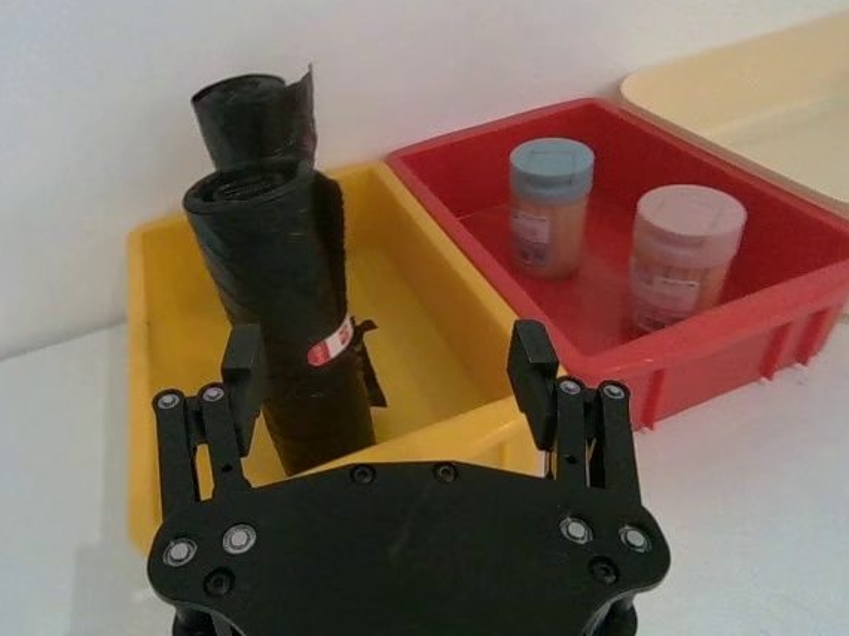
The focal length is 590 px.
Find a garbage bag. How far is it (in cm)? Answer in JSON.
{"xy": [283, 294], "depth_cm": 21.5}
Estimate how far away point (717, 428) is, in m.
0.29
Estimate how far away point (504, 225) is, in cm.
45.5
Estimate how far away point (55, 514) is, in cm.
30.9
